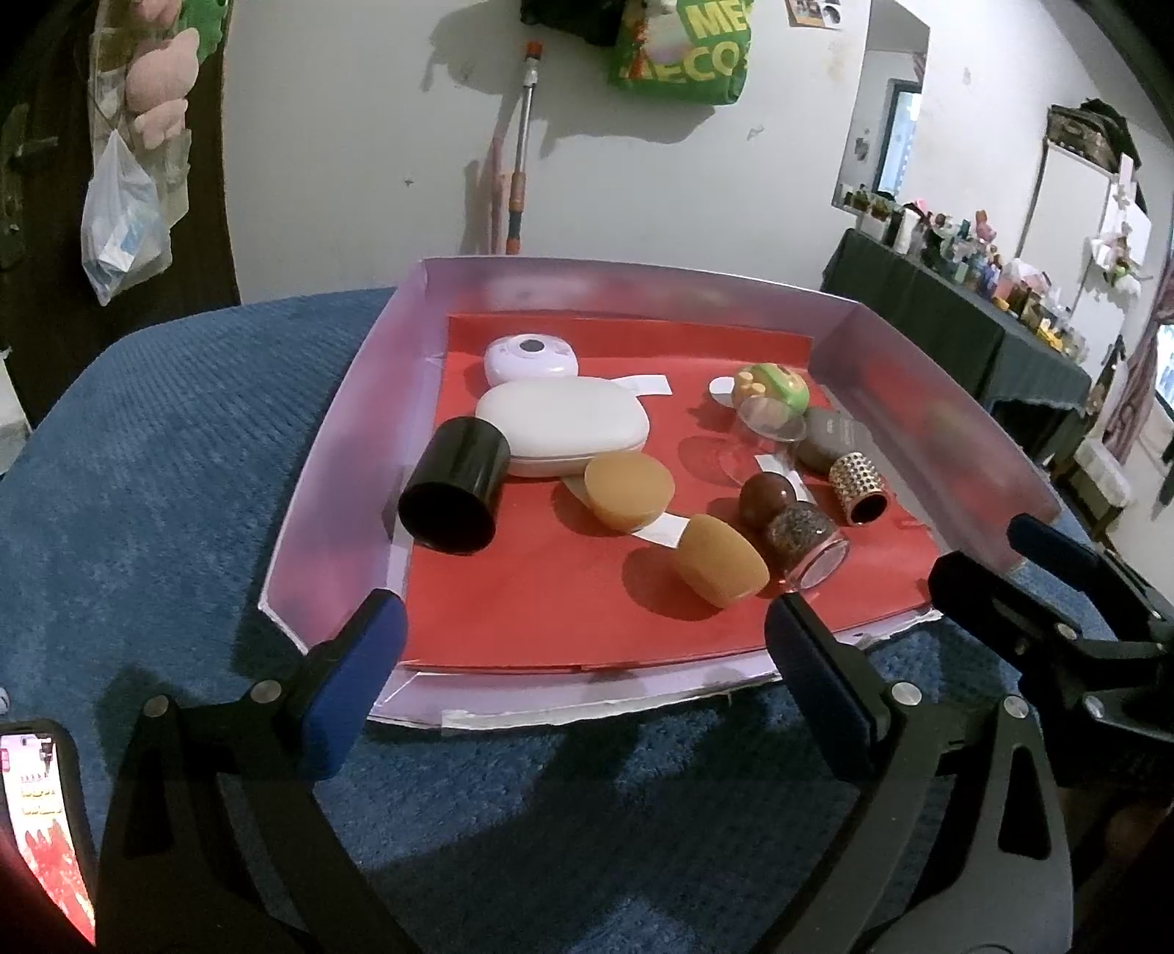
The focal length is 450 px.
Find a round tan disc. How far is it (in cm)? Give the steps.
Pixel: (629, 485)
Edges: (586, 492), (674, 492)
Apparent span = 674 − 586 = 88 px
Actual span ≈ 3.6 cm
Depth = focal length × actual span / apparent span = 450 × 3.6 / 88 = 18.4 cm
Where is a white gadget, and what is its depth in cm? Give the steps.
Pixel: (519, 356)
Edges: (484, 363), (573, 352)
Apparent span = √((573 − 484)² + (363 − 352)²) = 90 px
Actual span ≈ 4.9 cm
Depth = focal length × actual span / apparent span = 450 × 4.9 / 90 = 24.5 cm
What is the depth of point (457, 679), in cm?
13.0
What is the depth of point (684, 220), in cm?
109.6
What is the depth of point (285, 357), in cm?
26.1
